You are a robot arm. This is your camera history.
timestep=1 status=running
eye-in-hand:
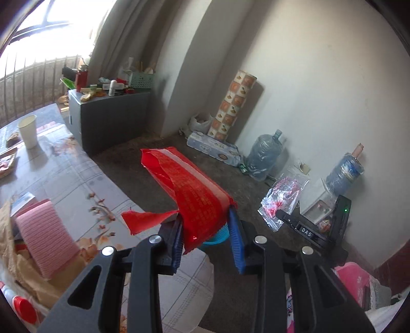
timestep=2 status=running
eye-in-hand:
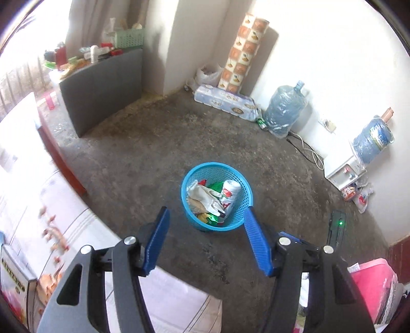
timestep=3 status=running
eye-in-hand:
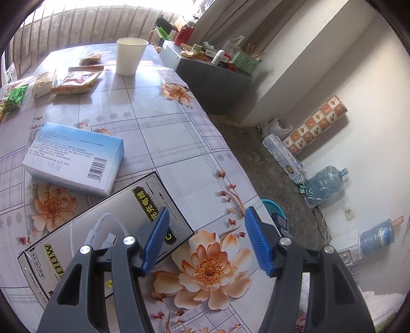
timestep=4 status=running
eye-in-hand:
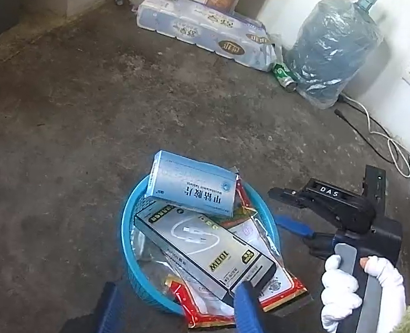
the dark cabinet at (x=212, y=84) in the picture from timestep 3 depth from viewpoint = 89 cm
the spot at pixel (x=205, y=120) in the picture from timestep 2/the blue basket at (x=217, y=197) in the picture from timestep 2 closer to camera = the blue basket at (x=217, y=197) in the picture from timestep 2
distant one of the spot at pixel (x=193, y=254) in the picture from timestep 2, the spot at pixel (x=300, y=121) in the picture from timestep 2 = the spot at pixel (x=300, y=121) in the picture from timestep 2
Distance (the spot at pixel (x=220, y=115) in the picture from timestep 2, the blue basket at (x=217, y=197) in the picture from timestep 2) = 74 cm
